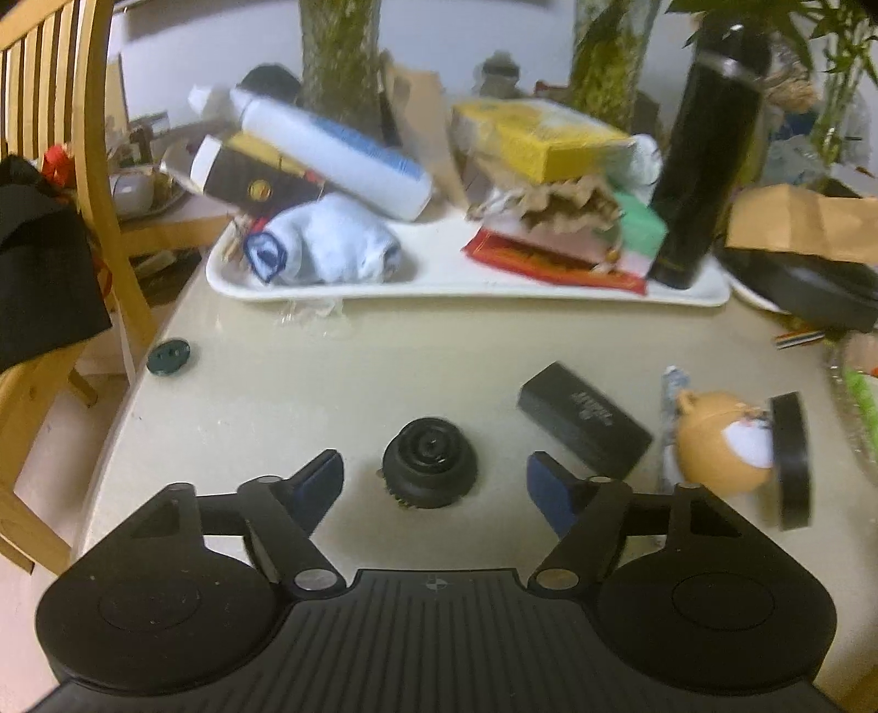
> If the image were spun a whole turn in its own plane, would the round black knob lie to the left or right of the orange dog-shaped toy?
left
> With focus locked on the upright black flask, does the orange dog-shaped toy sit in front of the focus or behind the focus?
in front of the focus
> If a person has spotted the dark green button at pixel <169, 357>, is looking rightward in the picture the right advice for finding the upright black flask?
yes
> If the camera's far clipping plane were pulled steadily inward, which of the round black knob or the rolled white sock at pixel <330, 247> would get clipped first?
the rolled white sock
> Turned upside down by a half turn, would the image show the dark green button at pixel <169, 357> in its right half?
yes
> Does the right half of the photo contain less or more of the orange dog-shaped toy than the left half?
more
